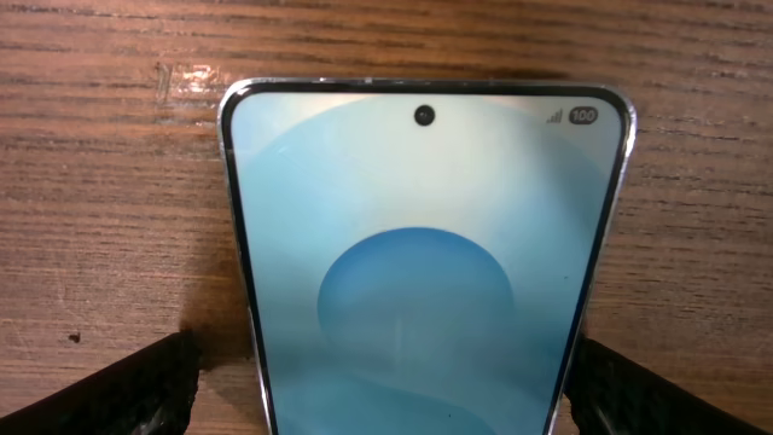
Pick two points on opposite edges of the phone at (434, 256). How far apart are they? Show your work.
Real size ≈ 7.1 cm
Endpoints: (239, 256), (597, 256)
Apparent size = 597 − 239 = 358 px
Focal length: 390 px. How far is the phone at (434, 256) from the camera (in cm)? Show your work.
Distance = focal length × real size ÷ apparent size = 390 × 7.1 ÷ 358 = 7.7 cm
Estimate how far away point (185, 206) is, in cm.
8.1
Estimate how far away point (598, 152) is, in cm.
6.8
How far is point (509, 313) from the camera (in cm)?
8.2
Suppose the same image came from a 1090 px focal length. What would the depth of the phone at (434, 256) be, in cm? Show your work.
Distance = focal length × real size ÷ apparent size = 1090 × 7.1 ÷ 358 = 21.6 cm
